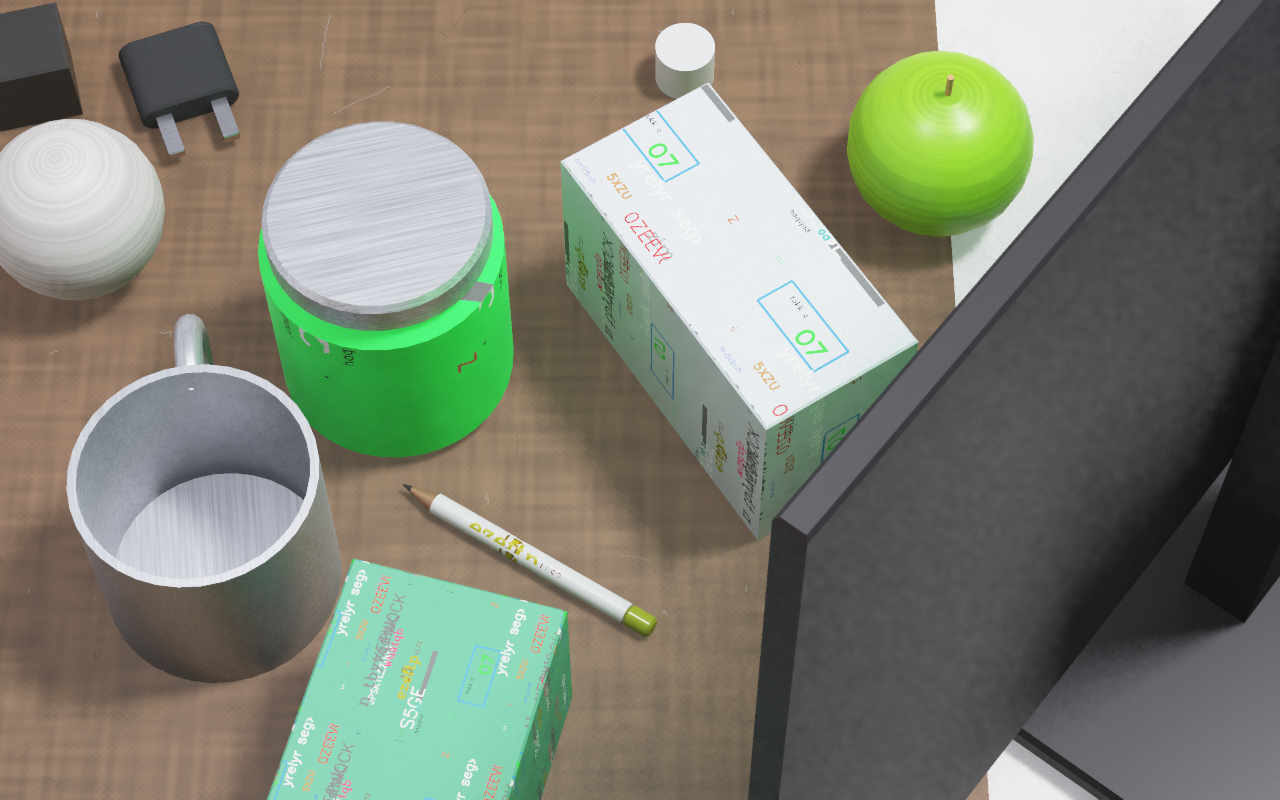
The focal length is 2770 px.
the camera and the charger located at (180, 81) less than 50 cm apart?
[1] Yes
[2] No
[2]
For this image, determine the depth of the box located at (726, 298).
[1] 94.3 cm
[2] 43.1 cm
[1]
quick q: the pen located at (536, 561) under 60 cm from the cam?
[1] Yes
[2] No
[2]
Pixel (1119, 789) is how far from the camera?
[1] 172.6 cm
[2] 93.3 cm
[2]
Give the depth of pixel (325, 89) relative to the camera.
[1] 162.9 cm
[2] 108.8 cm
[2]
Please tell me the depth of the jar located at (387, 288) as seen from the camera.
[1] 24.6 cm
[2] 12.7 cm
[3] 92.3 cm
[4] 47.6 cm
[3]
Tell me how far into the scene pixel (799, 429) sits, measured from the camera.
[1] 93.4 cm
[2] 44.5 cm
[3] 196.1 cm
[1]
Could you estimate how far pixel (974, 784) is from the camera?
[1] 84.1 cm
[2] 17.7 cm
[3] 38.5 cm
[1]
